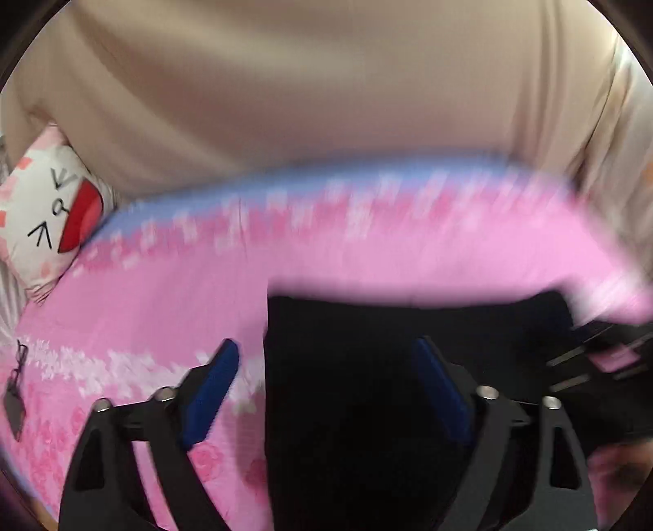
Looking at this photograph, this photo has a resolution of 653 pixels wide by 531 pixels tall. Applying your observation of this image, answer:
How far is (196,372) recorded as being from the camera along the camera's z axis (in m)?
0.084

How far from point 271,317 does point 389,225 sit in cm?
19.5

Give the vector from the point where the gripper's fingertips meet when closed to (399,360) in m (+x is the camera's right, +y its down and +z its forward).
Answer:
(0.058, 0.035, 0.058)

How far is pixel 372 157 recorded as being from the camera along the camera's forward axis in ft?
1.440

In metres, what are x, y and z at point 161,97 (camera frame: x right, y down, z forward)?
(-0.272, -0.287, 0.269)

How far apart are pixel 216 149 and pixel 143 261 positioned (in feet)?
0.771

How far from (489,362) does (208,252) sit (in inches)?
13.92

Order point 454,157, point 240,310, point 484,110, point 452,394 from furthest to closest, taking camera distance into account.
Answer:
point 454,157
point 484,110
point 240,310
point 452,394

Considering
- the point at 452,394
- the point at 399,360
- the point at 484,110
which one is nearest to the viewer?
the point at 452,394

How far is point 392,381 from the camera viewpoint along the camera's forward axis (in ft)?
0.581

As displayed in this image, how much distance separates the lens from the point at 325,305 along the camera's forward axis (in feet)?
0.773

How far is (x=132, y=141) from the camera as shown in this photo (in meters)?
0.329

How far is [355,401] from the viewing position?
17.0 centimetres

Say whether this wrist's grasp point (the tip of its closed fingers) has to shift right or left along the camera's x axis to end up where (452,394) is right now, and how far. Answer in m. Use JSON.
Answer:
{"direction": "right", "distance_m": 0.045}

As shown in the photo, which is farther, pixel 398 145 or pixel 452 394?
pixel 398 145

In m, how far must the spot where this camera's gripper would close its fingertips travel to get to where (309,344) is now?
0.081

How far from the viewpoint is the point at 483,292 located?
23.0 centimetres

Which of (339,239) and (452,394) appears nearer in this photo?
(452,394)

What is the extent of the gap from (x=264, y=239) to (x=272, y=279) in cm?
7.6

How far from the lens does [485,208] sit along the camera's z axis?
0.336 metres

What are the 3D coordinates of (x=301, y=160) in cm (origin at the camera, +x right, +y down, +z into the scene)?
(-4.8, -21.0, 43.6)

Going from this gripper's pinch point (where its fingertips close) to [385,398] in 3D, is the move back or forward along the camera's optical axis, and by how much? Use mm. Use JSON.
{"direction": "forward", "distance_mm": 38}

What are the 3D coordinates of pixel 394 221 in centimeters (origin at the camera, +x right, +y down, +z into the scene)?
(9.1, -7.0, 33.0)

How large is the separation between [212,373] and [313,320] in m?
0.140

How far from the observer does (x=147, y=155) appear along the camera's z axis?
366mm

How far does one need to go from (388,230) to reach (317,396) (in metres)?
0.224

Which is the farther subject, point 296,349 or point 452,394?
point 296,349
